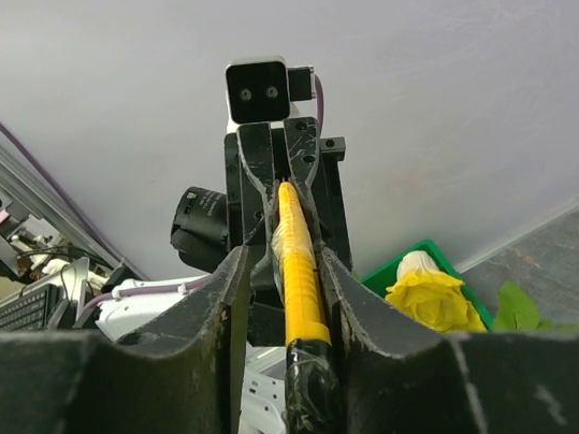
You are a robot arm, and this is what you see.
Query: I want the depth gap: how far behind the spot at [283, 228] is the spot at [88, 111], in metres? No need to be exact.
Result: Close to 0.50 m.
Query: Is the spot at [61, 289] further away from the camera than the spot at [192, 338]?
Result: yes
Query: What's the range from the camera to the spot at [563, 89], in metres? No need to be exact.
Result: Depth: 0.66 m.
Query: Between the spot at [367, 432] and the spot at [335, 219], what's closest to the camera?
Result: the spot at [367, 432]
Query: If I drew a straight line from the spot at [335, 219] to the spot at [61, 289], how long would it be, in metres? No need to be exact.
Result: 0.70 m or so.
